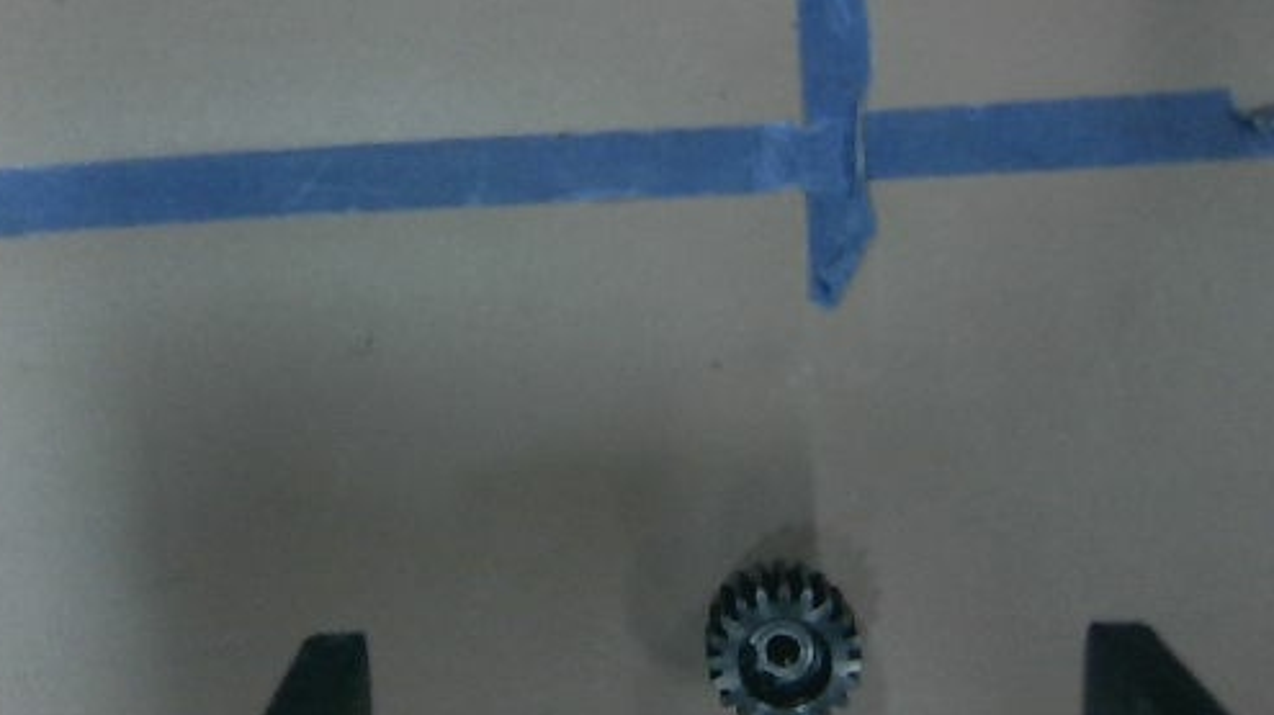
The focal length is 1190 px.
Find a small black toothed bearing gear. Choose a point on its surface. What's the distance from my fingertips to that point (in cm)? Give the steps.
Where the fingertips would meet: at (719, 656), depth ≈ 16.0 cm
Small black toothed bearing gear: at (783, 641), depth ≈ 17.3 cm
Ahead = object depth - fingertip depth = 17.3 - 16.0 = 1.3 cm
Right of the fingertips ≈ 1.0 cm
Down from the fingertips ≈ 0.2 cm
Straight-line distance = sqrt(ahead^2 + right^2 + down^2) = sqrt(1.3^2 + 1.0^2 + 0.2^2) = 1.7 cm
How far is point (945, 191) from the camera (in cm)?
17.1
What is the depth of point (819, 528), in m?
0.176
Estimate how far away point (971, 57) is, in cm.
16.9
